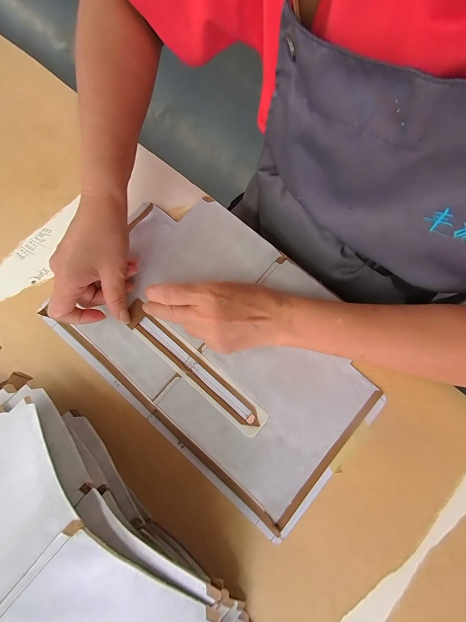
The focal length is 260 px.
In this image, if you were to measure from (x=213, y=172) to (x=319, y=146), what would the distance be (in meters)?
1.190

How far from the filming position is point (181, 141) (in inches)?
43.19

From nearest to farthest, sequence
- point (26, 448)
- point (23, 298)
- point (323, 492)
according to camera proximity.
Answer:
point (26, 448), point (323, 492), point (23, 298)

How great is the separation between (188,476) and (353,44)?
0.378 m

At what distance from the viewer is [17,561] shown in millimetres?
187

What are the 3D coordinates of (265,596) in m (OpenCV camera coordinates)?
(0.031, 0.280, 0.254)

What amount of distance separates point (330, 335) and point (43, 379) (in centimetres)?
31.7

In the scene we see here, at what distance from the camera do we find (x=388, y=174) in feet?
0.600

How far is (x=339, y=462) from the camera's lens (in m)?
0.277

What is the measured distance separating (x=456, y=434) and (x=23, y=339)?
1.636 feet

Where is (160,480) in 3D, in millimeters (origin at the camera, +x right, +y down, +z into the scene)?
(-76, 177, 272)

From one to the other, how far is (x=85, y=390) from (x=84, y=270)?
139mm

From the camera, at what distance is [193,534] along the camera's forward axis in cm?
26.1

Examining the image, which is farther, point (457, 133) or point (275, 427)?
point (275, 427)

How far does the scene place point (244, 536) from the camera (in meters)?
0.267

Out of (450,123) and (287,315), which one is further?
(287,315)

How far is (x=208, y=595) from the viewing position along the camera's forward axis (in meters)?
0.202

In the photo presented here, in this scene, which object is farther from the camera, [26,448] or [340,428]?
[340,428]

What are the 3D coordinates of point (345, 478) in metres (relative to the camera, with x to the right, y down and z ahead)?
(0.118, 0.176, 0.273)

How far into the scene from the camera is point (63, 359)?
11.74 inches

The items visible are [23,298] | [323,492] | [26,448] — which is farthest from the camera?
[23,298]

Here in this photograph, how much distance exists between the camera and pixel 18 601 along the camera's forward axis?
18.2 cm

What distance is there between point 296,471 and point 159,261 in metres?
0.283
